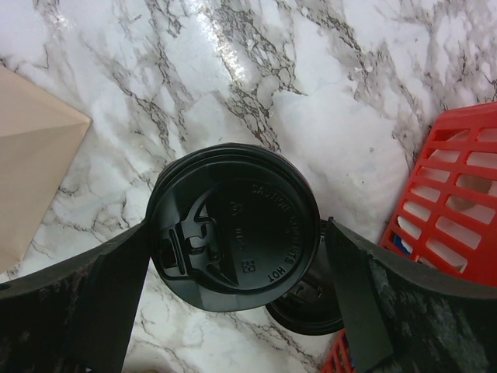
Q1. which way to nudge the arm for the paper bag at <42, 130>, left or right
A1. left

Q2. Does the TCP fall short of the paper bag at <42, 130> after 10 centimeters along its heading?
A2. no

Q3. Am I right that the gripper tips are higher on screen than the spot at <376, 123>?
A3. no

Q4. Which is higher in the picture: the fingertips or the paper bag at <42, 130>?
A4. the paper bag at <42, 130>

